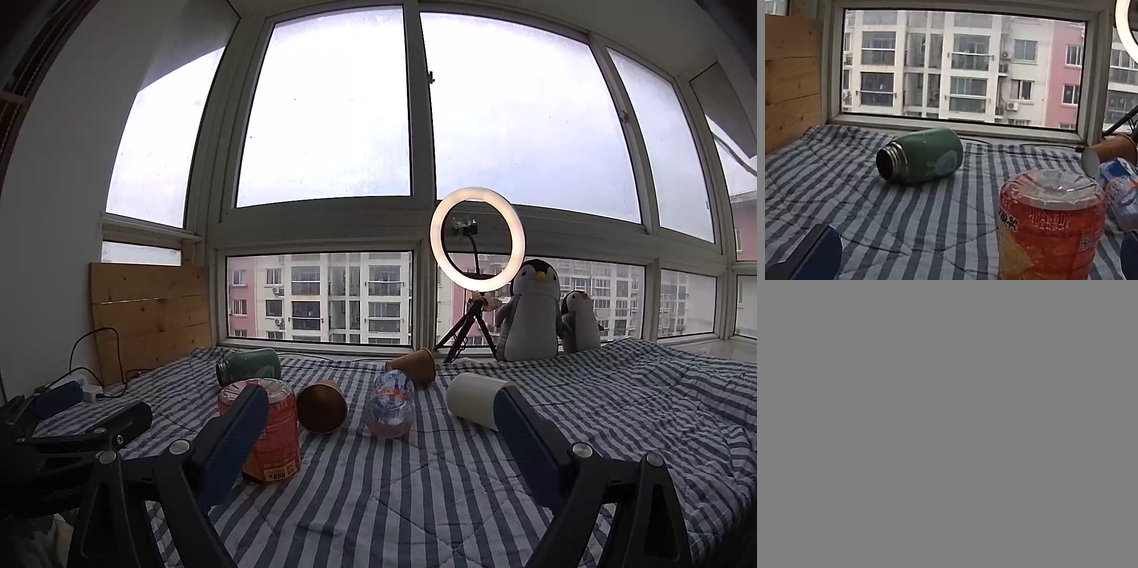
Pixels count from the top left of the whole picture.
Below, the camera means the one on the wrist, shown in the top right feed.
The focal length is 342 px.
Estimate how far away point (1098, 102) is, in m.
0.822
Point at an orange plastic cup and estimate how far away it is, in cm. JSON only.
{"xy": [1051, 239], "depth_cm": 22.7}
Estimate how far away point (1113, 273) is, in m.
0.291
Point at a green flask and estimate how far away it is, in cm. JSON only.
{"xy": [921, 162], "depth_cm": 48.1}
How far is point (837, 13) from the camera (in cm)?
81.7
